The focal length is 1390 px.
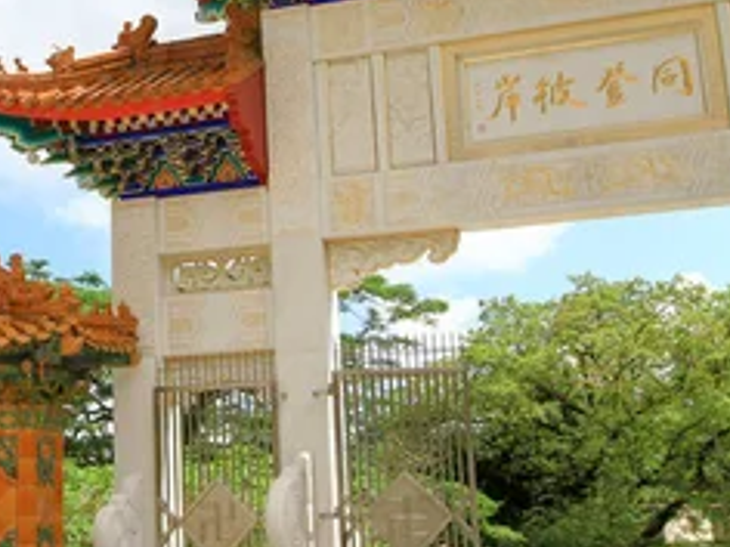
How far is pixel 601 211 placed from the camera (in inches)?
401

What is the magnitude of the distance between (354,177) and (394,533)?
2.61 m

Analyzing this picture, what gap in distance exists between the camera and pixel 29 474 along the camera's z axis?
35.3ft

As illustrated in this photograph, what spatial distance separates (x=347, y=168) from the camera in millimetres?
10613

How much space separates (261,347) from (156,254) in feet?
3.80

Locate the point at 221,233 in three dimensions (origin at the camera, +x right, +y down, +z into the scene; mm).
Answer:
(-1127, -313, 10852)

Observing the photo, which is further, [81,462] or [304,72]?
[81,462]

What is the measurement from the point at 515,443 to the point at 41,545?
13774mm

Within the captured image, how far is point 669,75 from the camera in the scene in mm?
10232

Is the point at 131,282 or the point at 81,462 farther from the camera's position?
the point at 81,462

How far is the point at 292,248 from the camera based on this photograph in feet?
34.7

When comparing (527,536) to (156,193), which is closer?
(156,193)

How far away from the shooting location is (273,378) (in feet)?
34.3

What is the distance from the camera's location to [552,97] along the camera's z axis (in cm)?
1037

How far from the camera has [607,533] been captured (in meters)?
21.9

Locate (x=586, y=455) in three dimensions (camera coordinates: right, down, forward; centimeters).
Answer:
(335, 279, 2251)

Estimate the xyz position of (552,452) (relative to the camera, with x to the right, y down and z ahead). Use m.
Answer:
(2.92, 2.83, 23.12)

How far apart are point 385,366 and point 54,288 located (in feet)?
8.63

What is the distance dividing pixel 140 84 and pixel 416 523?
403cm

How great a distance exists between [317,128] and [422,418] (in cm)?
232

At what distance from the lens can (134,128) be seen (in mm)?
10787
